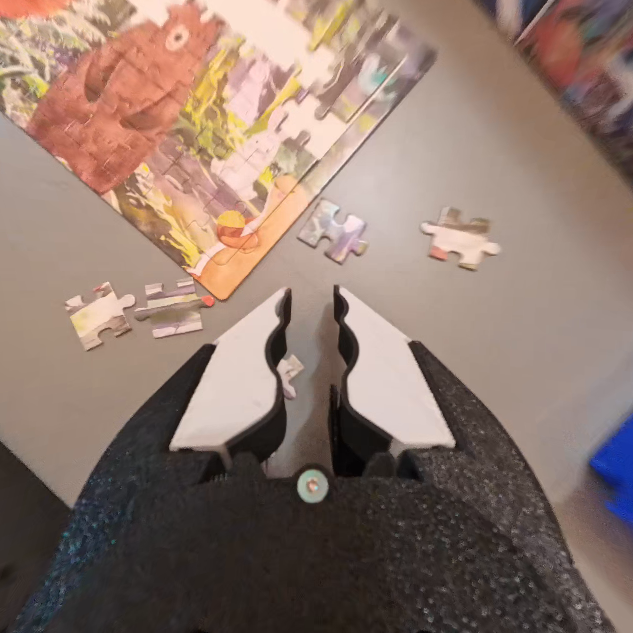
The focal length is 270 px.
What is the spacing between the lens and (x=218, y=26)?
0.176 metres

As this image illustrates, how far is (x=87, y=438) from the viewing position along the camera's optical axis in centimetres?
16.6

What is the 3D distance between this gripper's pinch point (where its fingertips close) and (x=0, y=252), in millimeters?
203

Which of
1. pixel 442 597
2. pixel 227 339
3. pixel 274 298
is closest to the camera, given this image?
pixel 442 597

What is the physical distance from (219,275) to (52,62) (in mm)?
178

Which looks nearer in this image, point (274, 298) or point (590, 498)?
point (274, 298)

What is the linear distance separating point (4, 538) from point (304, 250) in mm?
234

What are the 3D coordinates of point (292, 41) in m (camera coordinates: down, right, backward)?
(-0.183, -0.016, -0.176)

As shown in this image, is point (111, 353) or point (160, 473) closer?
point (160, 473)

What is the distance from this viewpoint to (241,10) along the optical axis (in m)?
0.176

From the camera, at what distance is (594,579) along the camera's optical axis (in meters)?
0.161

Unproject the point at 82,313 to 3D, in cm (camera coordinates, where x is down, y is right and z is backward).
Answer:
(-0.2, -14.8, -16.8)

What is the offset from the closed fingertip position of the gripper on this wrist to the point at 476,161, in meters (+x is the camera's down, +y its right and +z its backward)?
(-0.086, 0.105, -0.021)

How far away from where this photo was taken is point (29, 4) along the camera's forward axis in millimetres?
174

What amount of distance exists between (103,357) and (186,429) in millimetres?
144

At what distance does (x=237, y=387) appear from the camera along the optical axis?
0.254 ft

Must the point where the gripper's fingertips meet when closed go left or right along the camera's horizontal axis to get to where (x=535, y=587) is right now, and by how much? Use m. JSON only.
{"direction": "right", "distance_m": 0.034}

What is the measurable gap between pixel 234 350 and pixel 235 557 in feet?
0.189

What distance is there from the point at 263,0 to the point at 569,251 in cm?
26.0

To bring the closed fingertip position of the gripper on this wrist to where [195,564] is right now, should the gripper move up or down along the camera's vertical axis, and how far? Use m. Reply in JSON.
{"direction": "down", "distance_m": 0.054}

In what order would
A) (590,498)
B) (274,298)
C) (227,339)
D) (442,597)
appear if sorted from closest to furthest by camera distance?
(442,597) → (227,339) → (274,298) → (590,498)

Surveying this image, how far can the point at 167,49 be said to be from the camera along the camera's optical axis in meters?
0.175

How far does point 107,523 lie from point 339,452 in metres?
0.135

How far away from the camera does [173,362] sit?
168mm

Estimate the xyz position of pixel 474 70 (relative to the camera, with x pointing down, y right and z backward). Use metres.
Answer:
(-0.164, 0.105, -0.176)

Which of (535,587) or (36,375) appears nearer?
(535,587)

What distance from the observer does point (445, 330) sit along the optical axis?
169 mm
